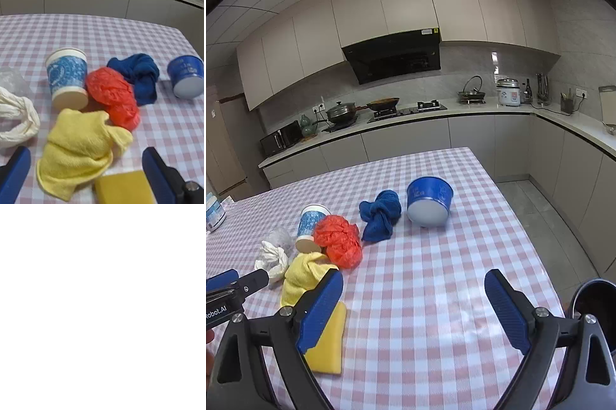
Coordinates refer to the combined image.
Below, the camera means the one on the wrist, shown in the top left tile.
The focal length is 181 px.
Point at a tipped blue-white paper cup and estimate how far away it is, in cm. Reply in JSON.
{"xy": [67, 82], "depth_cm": 24.0}
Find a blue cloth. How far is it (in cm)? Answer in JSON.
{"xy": [142, 76], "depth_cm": 29.8}
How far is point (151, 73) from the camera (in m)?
0.290
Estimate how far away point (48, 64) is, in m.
0.273
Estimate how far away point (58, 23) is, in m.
0.473
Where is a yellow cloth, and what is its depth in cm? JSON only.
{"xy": [80, 152], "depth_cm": 19.5}
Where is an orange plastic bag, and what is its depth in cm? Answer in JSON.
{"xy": [114, 96], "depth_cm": 23.5}
